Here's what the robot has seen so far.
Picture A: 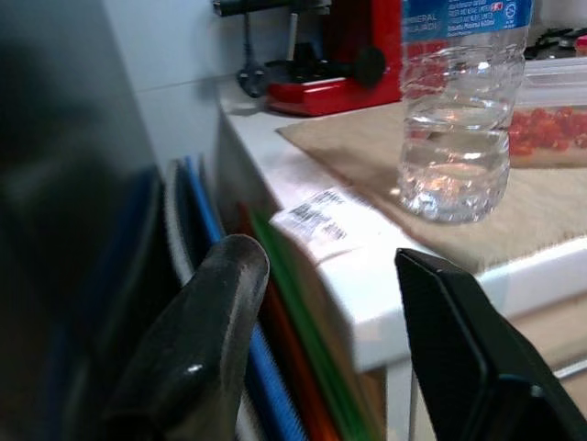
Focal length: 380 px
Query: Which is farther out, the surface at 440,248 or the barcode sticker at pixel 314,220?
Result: barcode sticker at pixel 314,220
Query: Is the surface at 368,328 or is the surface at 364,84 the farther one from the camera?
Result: surface at 364,84
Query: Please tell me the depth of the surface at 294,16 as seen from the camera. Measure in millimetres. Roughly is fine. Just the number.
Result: 508
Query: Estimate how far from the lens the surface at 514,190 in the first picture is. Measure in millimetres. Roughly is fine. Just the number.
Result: 258
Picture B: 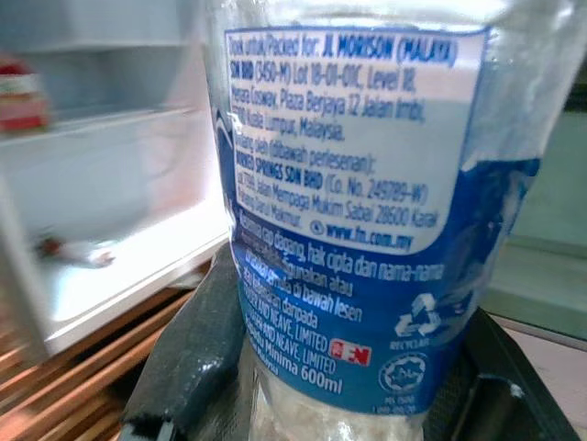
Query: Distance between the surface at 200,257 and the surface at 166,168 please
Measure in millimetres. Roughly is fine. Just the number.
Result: 221
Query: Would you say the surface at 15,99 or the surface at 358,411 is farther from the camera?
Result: surface at 15,99
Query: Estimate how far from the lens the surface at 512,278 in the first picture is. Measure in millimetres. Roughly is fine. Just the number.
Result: 192
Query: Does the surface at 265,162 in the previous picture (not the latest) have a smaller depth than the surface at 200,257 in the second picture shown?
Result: Yes.
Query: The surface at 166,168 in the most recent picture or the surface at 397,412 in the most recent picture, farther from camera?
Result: surface at 166,168 in the most recent picture
